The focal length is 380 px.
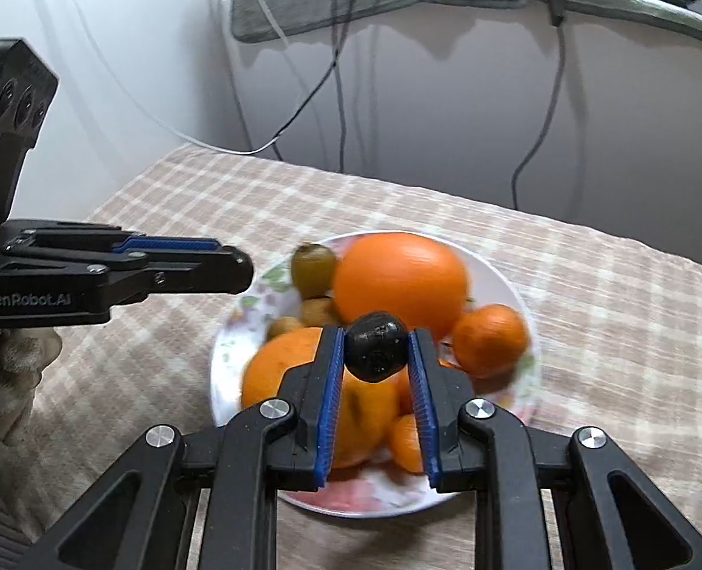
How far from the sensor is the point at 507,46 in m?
0.312

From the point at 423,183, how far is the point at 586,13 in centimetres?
31.8

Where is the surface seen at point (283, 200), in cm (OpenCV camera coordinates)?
(-6.5, -8.0, 34.9)

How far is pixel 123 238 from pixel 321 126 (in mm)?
423

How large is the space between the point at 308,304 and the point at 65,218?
0.390 metres

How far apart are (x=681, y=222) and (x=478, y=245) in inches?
12.52

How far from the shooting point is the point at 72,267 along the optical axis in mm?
103

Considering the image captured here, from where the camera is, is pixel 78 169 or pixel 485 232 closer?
pixel 485 232

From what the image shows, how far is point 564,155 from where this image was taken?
36.8cm

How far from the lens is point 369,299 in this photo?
191 millimetres

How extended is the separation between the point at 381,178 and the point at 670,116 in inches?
16.10

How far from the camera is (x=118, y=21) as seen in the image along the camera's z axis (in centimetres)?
32.7

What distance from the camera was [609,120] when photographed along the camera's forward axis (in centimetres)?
30.6

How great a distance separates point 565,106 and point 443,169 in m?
0.187

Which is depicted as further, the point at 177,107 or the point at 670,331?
the point at 177,107

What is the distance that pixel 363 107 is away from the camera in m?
0.467

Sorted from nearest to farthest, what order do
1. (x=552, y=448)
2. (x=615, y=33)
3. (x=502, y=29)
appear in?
(x=552, y=448), (x=615, y=33), (x=502, y=29)

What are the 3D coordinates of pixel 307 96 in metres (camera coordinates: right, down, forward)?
(-0.067, -0.272, 0.494)

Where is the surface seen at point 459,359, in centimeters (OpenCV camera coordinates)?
(5.1, 3.6, 17.2)

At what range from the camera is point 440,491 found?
71 mm

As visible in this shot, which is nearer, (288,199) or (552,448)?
(552,448)

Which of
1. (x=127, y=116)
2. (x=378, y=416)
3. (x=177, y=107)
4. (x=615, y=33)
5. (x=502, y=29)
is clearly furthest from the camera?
(x=177, y=107)

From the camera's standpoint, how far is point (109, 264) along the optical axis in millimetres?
118
